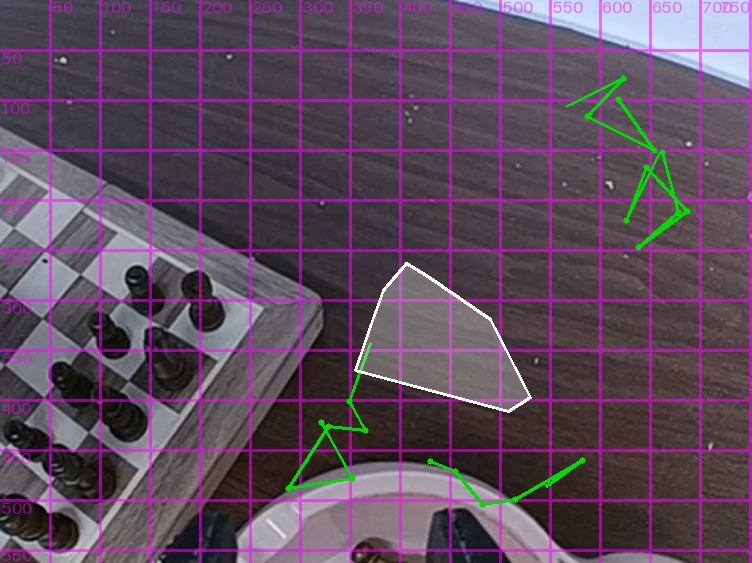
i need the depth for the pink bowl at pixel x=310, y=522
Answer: The depth is 20.7 cm.
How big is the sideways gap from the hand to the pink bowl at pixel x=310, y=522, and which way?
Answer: Something like 0.6 cm left.
